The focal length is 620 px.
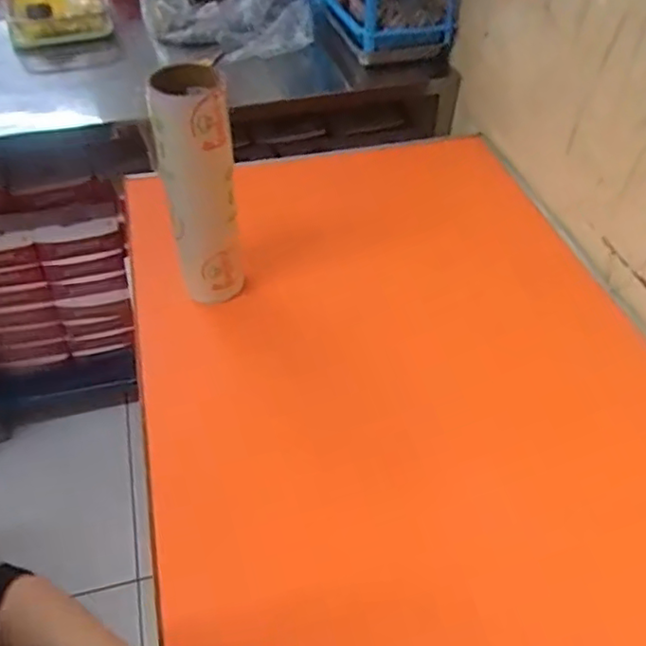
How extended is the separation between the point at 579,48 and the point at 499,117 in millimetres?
264

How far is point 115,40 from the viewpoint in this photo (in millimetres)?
1269

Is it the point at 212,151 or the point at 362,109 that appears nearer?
the point at 212,151

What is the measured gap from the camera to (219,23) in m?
1.30

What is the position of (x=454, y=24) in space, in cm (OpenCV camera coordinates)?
(26.4, -60.1, 124.7)

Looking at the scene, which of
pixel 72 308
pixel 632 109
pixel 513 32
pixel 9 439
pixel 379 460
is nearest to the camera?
pixel 632 109

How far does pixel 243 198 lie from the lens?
1.12 metres

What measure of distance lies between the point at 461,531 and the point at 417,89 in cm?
87.2

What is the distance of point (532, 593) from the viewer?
89.7cm

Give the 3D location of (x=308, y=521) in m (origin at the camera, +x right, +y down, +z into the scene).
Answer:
(-0.025, 0.332, 1.038)

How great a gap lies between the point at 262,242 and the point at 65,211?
49.9 centimetres

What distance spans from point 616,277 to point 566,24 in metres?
0.39

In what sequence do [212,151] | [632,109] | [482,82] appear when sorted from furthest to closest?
[482,82], [632,109], [212,151]

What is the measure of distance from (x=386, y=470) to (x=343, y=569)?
0.18 metres

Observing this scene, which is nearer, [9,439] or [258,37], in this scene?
[258,37]

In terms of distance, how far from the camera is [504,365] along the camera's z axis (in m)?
0.87

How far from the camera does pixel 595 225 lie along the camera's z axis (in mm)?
967

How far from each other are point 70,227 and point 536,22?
3.296 ft

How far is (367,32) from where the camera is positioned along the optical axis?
48.91 inches

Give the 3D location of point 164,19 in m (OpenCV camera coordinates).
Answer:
(-0.328, -0.627, 1.281)

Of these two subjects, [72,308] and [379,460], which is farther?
[72,308]

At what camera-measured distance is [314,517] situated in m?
1.03

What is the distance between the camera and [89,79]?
122.4 cm
